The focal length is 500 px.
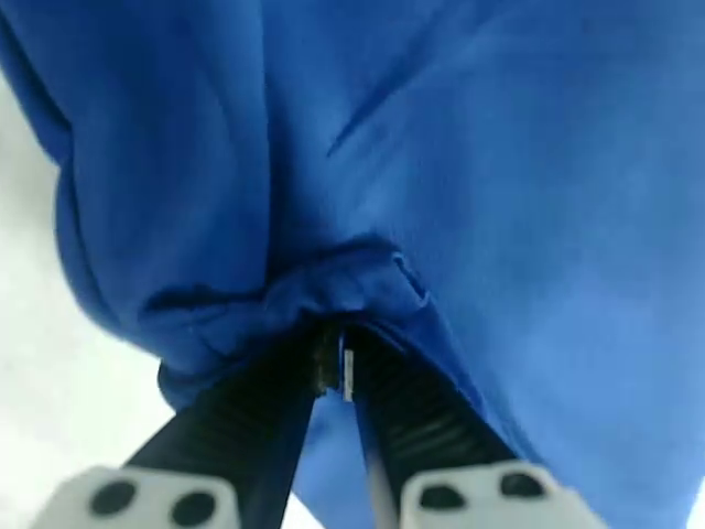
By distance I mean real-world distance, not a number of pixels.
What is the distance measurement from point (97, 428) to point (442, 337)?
110 mm

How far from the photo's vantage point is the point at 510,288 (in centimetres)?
12.1

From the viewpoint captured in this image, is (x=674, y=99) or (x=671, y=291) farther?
(x=671, y=291)

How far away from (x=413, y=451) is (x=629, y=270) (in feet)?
0.228

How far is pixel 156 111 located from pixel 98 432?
106mm

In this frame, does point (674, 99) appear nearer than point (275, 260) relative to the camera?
Yes

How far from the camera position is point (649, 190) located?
107 mm

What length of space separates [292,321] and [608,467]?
10.1cm

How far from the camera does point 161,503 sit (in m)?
0.069

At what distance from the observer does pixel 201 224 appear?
0.357ft

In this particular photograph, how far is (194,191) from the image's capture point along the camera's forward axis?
0.107 meters

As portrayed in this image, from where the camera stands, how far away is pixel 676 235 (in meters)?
0.111

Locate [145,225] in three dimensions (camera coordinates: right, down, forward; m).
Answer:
(-0.048, -0.009, 0.109)

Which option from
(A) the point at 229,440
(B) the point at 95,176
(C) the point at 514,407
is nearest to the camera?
(A) the point at 229,440

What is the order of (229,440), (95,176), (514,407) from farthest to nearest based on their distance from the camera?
(514,407), (95,176), (229,440)

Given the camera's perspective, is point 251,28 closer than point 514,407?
Yes

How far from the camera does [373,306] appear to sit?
11.9 centimetres

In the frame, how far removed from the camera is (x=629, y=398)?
0.436 ft

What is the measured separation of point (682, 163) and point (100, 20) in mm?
119

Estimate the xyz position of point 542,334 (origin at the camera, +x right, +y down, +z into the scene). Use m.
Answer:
(0.045, 0.018, 0.126)

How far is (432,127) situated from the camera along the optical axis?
4.12 inches

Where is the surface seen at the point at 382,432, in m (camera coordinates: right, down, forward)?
(0.003, 0.030, 0.089)

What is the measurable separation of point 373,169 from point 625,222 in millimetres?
57
